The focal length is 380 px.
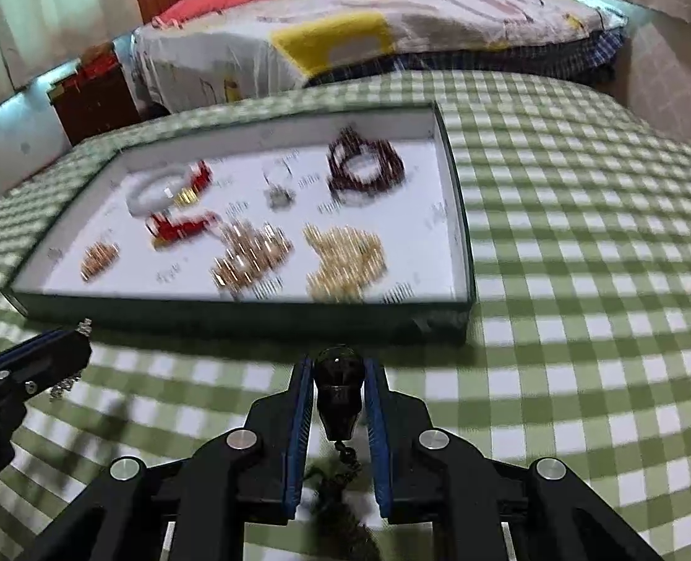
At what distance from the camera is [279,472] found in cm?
6.9

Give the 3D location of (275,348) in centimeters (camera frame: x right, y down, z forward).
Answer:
(-3.5, 3.5, 18.9)

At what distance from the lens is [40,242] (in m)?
0.251

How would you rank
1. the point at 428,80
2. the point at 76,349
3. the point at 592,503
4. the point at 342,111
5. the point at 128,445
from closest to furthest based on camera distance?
the point at 592,503, the point at 76,349, the point at 128,445, the point at 342,111, the point at 428,80

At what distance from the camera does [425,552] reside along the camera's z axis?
0.374 ft

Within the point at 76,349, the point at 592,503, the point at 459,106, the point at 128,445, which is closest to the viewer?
the point at 592,503

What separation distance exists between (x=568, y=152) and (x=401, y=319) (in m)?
0.249

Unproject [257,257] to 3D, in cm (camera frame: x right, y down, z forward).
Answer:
(-5.2, -1.4, 22.2)

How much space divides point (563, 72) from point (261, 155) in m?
1.126

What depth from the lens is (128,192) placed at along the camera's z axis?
31.5 cm

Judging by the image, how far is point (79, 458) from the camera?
5.96 inches

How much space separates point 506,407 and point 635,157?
0.294 metres

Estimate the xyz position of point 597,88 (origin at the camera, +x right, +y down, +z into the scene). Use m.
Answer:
(1.123, -0.838, 1.250)

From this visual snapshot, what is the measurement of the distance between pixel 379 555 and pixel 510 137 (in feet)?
1.078

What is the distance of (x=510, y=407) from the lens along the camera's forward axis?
15.0 centimetres

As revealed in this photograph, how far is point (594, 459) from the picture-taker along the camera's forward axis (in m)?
0.124

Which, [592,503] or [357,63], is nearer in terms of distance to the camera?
[592,503]

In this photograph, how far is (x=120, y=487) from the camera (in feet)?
0.181

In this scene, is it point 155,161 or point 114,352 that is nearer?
point 114,352

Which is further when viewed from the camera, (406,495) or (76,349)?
(76,349)

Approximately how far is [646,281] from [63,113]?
2.409 meters

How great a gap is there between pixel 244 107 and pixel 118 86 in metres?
1.857

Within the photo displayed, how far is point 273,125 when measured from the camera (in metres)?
0.319
